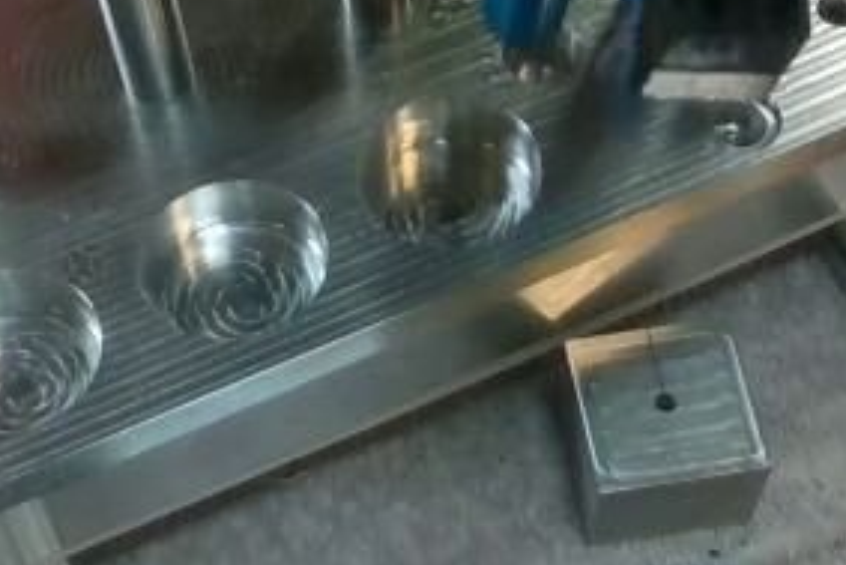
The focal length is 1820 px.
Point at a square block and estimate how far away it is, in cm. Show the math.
Location: (668, 440)
Edges: (651, 331), (681, 532)
Span in pixels = sqrt((681 - 651)^2 + (532 - 331)^2) = 203 px
Actual span ≈ 4.7 cm
Depth = focal length * actual span / span in pixels = 1820 * 4.7 / 203 = 42.1 cm
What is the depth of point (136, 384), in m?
0.380
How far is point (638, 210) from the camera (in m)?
0.400
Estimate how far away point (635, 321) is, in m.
0.447
